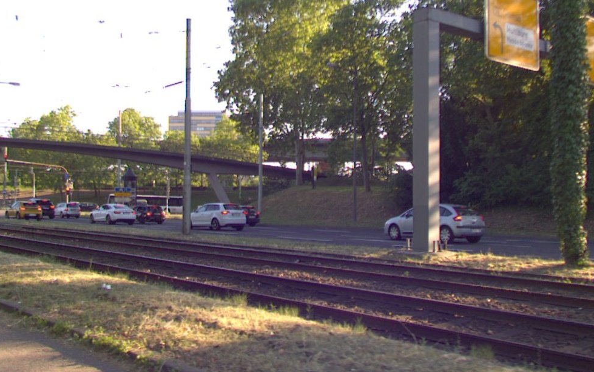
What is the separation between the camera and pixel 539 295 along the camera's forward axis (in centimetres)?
1014

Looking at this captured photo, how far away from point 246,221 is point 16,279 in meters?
20.9

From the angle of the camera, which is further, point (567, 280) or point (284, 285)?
point (567, 280)

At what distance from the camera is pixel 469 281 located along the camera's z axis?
11.6 m

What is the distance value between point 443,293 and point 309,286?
2.26 meters

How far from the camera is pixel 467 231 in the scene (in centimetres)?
2193

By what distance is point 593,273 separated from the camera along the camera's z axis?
37.0ft

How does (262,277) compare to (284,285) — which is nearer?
(284,285)

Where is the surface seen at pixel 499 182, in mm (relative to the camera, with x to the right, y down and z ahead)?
(10837, -212, 33449)

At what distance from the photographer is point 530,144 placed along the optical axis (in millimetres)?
35997

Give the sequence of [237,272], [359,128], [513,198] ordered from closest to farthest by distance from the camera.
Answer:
[237,272] < [513,198] < [359,128]

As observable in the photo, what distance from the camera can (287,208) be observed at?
4971cm

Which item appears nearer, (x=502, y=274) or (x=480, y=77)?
(x=502, y=274)

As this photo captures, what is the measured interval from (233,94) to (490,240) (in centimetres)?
3511

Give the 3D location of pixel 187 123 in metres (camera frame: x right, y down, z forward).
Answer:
(-4.21, -2.30, 22.85)

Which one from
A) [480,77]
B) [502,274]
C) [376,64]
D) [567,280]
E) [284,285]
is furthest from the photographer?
[376,64]

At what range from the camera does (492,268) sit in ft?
41.2

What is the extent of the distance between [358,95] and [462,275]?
30.9 metres

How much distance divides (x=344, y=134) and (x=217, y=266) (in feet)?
102

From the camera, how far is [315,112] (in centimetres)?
4691

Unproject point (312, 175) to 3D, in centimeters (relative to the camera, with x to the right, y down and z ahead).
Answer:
(147, -106, 6139)

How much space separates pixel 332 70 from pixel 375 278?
33308 millimetres

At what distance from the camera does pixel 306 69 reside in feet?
145
